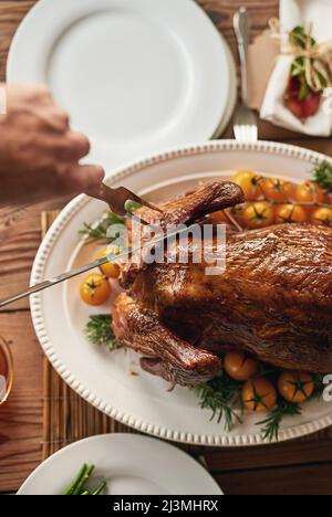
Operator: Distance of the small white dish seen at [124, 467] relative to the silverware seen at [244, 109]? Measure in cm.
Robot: approx. 50 centimeters
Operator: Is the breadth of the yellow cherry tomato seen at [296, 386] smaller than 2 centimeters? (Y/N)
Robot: N
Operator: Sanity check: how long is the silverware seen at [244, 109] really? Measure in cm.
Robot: approx. 18 centimeters
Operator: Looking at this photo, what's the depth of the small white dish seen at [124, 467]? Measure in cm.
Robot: approx. 127 centimeters
